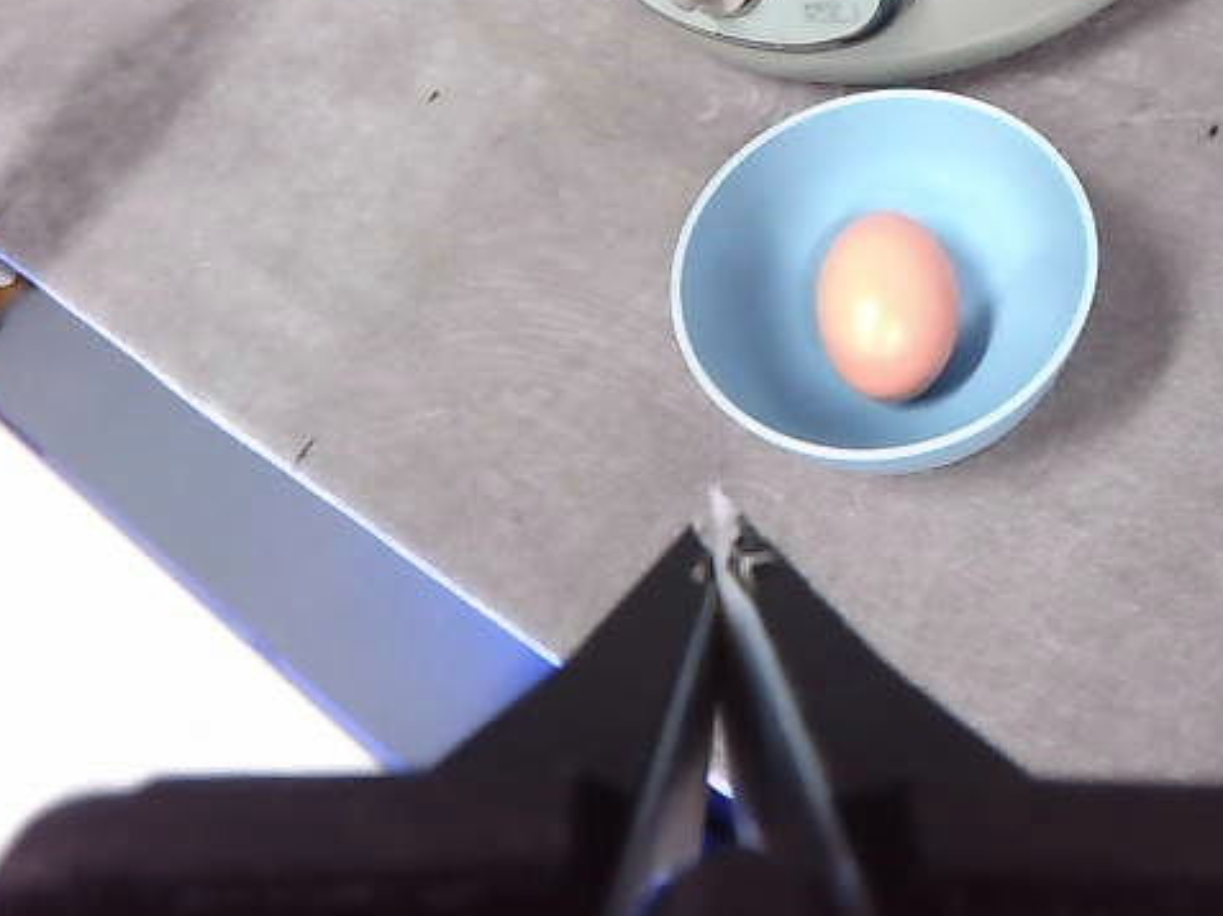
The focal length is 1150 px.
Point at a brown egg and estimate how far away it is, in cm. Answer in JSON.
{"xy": [888, 291], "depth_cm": 33.9}
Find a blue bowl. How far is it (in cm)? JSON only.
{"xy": [939, 157], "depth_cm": 36.2}
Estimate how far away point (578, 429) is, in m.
0.392
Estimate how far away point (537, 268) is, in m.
0.429
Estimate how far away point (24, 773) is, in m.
0.389
